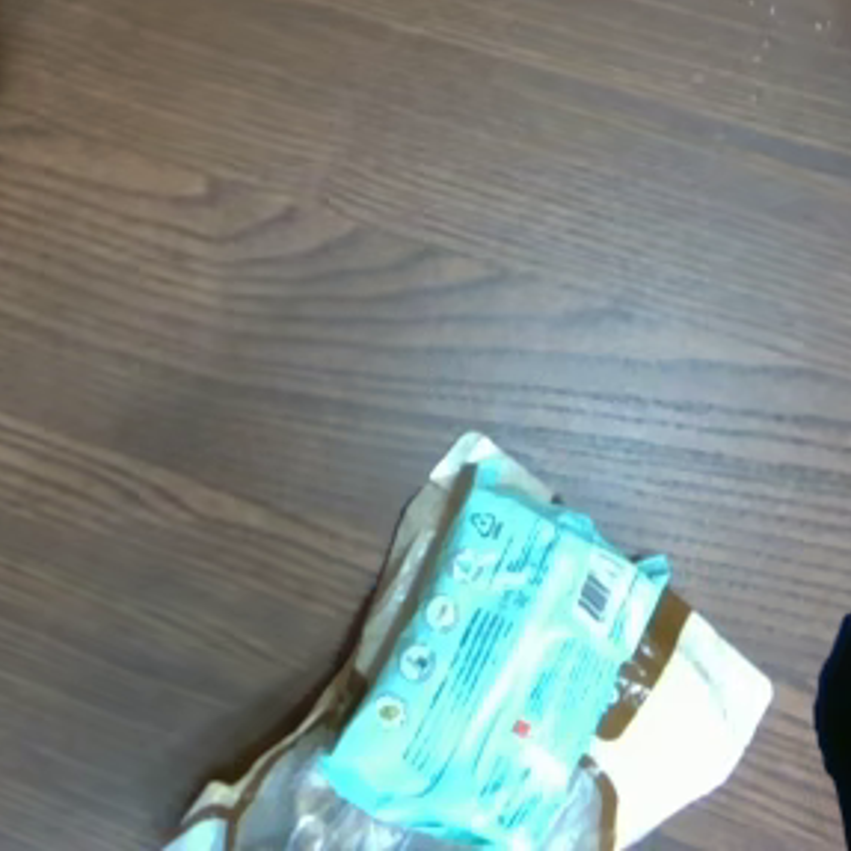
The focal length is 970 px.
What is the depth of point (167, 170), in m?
0.417
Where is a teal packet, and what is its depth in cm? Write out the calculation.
Position in the image: (464, 742)
Opposite edges: (403, 619), (598, 721)
Apparent span = sqrt((598 - 403)**2 + (721 - 619)**2) = 220 px
Actual span ~ 7.5 cm
Distance = focal length * actual span / apparent span = 970 * 7.5 / 220 = 33.1 cm
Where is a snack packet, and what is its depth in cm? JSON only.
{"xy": [544, 704], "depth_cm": 33.2}
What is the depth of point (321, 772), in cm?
34.0
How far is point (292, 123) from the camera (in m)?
0.418
